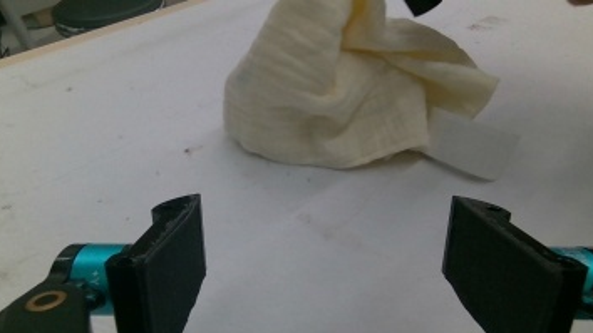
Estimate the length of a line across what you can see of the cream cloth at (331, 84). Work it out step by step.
True span: about 16.7 cm
Edge pixels: (226, 84), (495, 84)
Span in pixels = 495 - 226 = 269 px
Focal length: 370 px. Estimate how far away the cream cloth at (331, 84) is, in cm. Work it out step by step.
Distance = focal length * true span / span in pixels = 370 * 16.7 / 269 = 23.0 cm
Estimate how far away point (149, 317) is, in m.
0.068
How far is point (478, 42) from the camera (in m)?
0.362
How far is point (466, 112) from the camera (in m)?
0.240
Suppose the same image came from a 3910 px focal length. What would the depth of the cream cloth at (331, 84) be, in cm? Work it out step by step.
Distance = focal length * true span / span in pixels = 3910 * 16.7 / 269 = 242.7 cm
